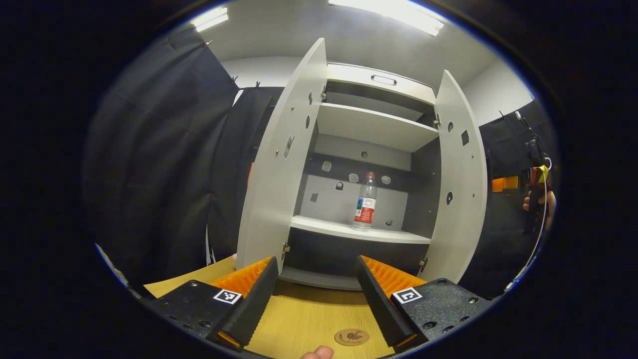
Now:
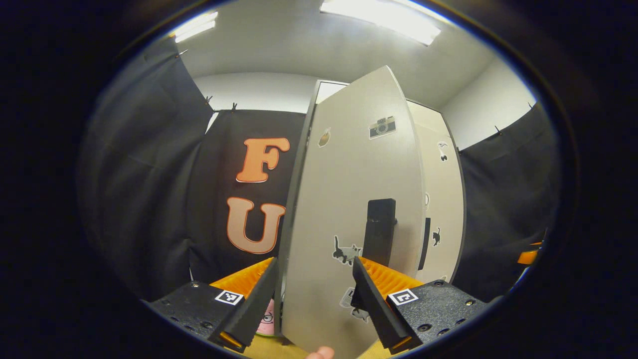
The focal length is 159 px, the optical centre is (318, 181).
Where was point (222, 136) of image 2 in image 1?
[247, 109]
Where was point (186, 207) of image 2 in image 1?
[213, 165]
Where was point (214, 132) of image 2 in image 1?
[240, 105]
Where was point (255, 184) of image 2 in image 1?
hidden
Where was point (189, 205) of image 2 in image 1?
[215, 163]
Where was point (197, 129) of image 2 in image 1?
[225, 102]
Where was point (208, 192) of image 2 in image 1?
[233, 153]
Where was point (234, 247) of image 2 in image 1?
hidden
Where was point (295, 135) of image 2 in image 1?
hidden
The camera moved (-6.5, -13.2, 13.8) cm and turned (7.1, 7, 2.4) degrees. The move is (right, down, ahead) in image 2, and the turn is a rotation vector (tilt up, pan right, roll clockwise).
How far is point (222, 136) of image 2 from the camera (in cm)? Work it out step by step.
In image 1: (247, 109)
Lens distortion: too large to triangulate
Depth: about 79.1 cm
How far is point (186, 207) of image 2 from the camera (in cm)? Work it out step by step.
In image 1: (213, 165)
Lens distortion: too large to triangulate
Depth: about 59.2 cm
